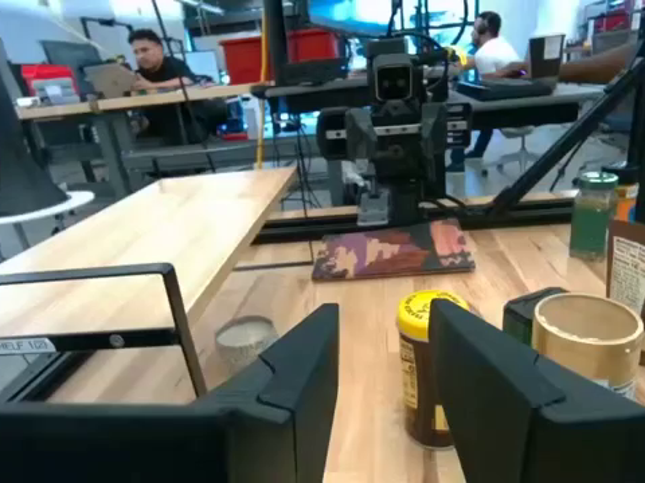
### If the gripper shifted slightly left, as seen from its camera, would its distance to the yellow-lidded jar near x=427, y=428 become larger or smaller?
Larger

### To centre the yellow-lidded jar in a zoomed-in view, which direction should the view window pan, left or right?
Right

